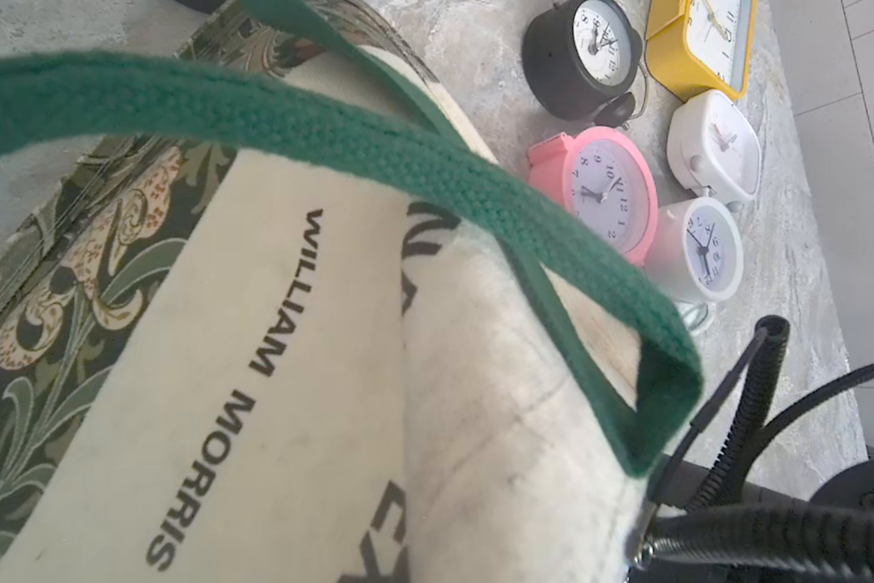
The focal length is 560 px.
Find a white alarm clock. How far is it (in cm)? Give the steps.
Position in the image: (697, 251)
Opposite edges: (693, 199), (693, 301)
Size in pixels = 301 − 199 = 102 px
Physical size ≈ 8.2 cm
Depth = focal length × physical size / size in pixels = 560 × 8.2 / 102 = 45.0 cm
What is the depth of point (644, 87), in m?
0.528
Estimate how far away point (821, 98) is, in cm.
67.2
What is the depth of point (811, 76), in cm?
68.0
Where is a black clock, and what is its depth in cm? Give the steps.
Position in the image: (581, 40)
Opposite edges: (522, 47), (638, 62)
Size in pixels = √((638 − 522)² + (62 − 47)²) = 117 px
Physical size ≈ 9.9 cm
Depth = focal length × physical size / size in pixels = 560 × 9.9 / 117 = 47.4 cm
